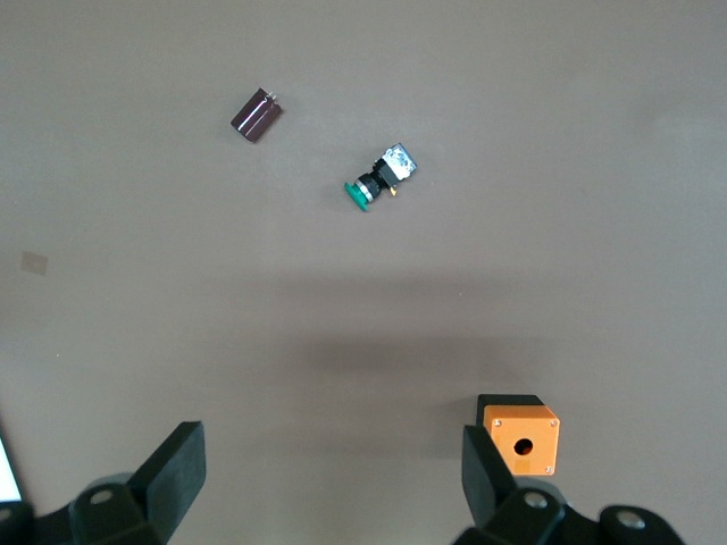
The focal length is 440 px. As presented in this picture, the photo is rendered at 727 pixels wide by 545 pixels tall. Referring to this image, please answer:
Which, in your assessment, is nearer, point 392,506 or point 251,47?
point 251,47

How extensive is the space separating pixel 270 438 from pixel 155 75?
1.486 ft

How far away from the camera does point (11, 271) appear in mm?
520

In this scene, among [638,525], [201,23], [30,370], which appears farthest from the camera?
[30,370]

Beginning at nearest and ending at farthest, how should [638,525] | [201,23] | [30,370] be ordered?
[638,525] < [201,23] < [30,370]

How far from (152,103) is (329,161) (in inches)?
8.20

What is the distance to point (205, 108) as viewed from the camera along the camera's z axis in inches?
19.33

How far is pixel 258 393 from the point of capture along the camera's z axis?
1.803ft

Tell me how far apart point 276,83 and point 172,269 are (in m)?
0.248

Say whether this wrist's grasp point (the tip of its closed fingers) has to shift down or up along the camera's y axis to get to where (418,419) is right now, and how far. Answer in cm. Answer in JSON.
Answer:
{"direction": "down", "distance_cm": 12.5}

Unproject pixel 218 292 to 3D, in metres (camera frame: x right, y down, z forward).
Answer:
(-0.177, 0.022, 0.527)

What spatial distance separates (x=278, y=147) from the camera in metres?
0.499

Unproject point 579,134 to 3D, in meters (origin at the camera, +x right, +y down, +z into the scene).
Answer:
(0.244, -0.160, 0.499)

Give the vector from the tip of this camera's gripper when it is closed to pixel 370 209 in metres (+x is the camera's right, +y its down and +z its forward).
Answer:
(0.016, -0.135, 0.348)

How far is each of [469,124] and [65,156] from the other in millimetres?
463

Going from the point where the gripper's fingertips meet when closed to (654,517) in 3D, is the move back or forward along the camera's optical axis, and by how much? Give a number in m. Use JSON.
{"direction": "back", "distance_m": 0.067}

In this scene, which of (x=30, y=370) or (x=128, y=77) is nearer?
(x=128, y=77)

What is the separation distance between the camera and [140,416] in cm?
55.3

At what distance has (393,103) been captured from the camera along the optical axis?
0.492 m

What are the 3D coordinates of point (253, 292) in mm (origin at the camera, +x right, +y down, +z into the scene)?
(-135, 22, 527)

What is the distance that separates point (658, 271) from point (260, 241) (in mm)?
479

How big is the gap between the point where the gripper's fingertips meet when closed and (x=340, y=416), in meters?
0.411

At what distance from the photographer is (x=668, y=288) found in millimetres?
532

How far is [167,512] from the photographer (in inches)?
4.79

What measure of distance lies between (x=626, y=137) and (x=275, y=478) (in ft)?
1.963

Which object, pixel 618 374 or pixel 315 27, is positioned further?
pixel 618 374

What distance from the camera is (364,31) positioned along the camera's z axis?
479 mm
